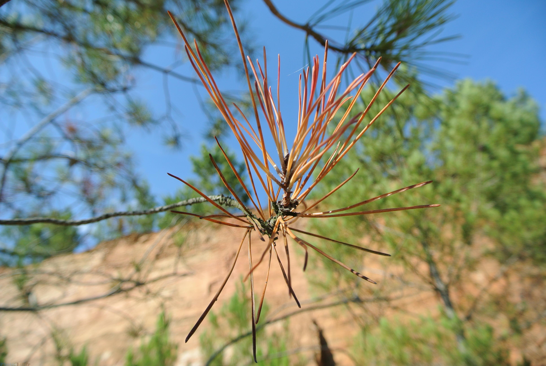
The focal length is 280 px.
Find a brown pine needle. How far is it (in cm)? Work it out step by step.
Pixel: (369, 211)
Endpoints: (298, 215), (438, 205)
Span in pixels = sqrt((438 - 298)^2 + (215 - 205)^2) = 140 px
Actual span ≈ 7.0 cm
Depth = focal length * actual span / span in pixels = 280 * 7.0 / 140 = 14.0 cm
